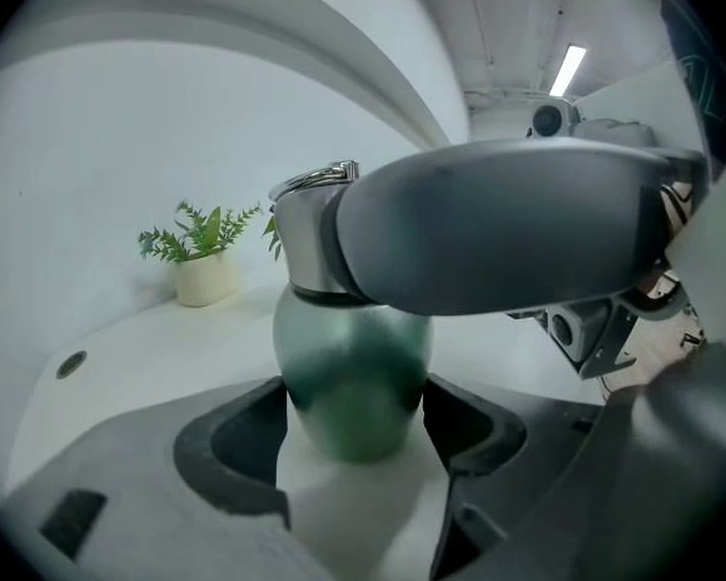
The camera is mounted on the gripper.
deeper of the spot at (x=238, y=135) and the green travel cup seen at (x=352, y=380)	The spot at (x=238, y=135)
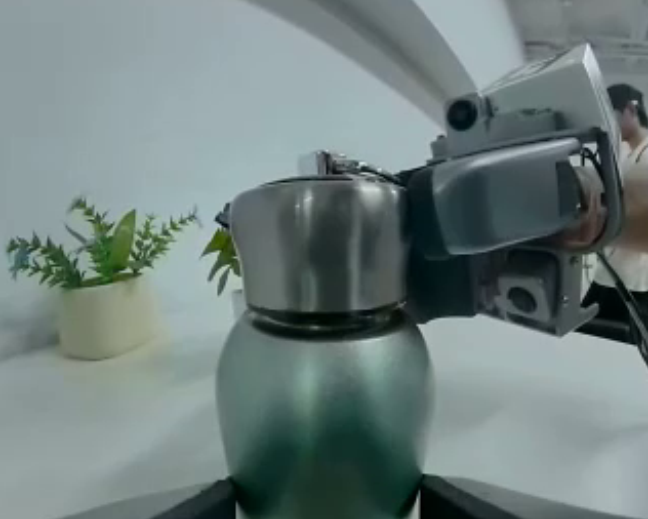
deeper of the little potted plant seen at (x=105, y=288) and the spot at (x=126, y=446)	The little potted plant seen at (x=105, y=288)
